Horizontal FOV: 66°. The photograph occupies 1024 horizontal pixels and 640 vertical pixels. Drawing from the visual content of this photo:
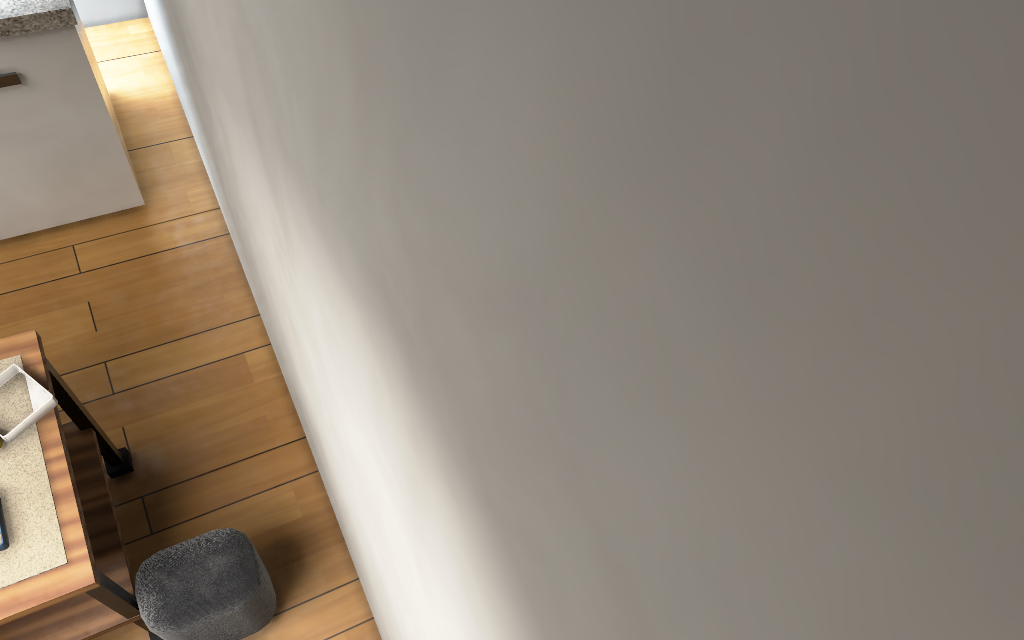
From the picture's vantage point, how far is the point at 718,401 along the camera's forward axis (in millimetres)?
309

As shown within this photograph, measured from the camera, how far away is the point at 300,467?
268.5 centimetres

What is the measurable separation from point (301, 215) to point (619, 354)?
898mm

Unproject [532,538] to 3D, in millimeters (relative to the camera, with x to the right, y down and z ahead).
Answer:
(16, 167, 602)

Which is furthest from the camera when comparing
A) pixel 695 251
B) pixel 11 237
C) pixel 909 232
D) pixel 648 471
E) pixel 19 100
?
pixel 11 237

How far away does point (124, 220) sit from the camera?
119.76 inches

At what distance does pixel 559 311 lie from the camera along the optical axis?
422mm

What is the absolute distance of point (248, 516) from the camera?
2579mm

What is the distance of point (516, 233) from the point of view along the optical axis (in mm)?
442

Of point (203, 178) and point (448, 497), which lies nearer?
point (448, 497)

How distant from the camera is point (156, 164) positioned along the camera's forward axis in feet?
10.47

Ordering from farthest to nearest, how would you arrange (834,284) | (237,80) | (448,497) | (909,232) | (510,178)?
(237,80) > (448,497) > (510,178) > (834,284) > (909,232)

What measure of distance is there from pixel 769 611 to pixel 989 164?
21.2cm

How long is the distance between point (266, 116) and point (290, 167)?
11.7cm

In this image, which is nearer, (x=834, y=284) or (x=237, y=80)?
(x=834, y=284)

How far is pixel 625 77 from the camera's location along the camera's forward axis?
0.30 metres

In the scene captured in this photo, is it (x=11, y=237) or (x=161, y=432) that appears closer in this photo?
(x=161, y=432)

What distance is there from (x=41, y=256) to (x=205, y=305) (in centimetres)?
62.8

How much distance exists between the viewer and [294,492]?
264.0 centimetres

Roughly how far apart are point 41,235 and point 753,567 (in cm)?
324.8

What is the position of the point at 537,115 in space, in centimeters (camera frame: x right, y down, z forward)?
(1.2, -9.7, 37.3)

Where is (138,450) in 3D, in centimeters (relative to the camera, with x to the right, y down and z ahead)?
(-124.2, 43.4, 262.6)

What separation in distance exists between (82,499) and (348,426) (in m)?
1.16
